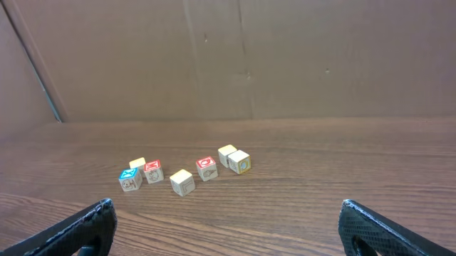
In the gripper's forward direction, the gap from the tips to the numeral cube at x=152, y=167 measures 29.6 cm.
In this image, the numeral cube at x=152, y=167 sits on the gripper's left.
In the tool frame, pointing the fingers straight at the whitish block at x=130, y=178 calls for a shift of 17.7 cm left and 19.2 cm down.
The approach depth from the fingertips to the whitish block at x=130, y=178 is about 27.3 cm.
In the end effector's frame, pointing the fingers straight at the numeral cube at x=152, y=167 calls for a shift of 14.2 cm left and 18.2 cm down.
